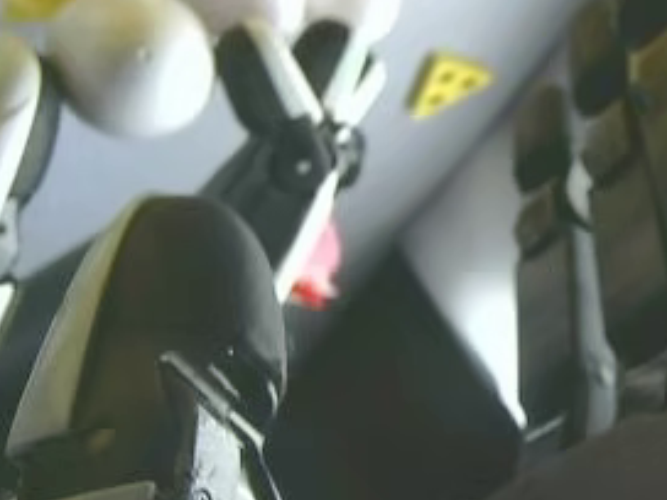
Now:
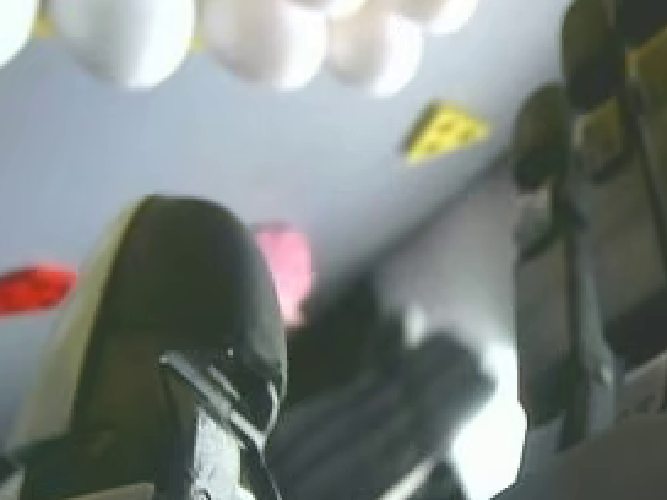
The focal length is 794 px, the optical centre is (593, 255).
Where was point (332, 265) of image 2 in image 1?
[358, 233]
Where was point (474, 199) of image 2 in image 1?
[488, 153]
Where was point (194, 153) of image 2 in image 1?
[197, 133]
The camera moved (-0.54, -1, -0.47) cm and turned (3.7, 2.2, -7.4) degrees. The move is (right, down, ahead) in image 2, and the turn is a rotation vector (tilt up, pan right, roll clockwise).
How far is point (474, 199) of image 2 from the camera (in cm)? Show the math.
Same point in image 1: (488, 153)
Lens distortion: small
With the camera's turn undone = (488, 153) rotated by (-3.7, -2.2, 7.4) degrees = (468, 190)
Disparity in y = 190 − 199 = -9 px, too small to triangulate
Depth by eye ≈ 57.4 cm
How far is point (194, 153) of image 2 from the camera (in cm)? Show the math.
Same point in image 1: (197, 133)
Lens distortion: small
With the camera's turn undone = (197, 133) rotated by (-3.7, -2.2, 7.4) degrees = (178, 131)
Disparity in y = 131 − 153 = -22 px
Pixels from centre = 131 − 255 = -124 px
Depth = (focal length × move down − pixels from centre × move ahead) ÷ disparity = (794 × (-1) − (-124) × (-0.47)) ÷ (-22) = (-794 − 58.28) ÷ (-22) = -852.28 ÷ (-22) = 38.7 cm
